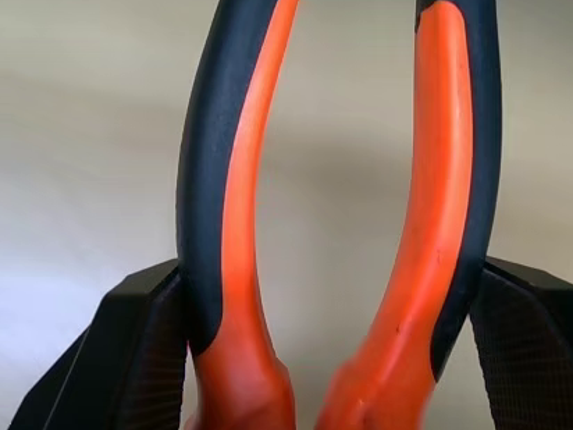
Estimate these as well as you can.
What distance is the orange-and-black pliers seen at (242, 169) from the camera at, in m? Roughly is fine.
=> About 0.08 m.
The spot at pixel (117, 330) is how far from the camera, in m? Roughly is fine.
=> About 0.07 m.
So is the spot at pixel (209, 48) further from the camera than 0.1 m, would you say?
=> No.
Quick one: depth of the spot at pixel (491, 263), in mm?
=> About 89 mm.
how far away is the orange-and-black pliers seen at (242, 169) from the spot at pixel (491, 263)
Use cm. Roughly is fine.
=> About 4 cm.
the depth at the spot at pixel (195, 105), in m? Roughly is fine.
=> About 0.08 m.
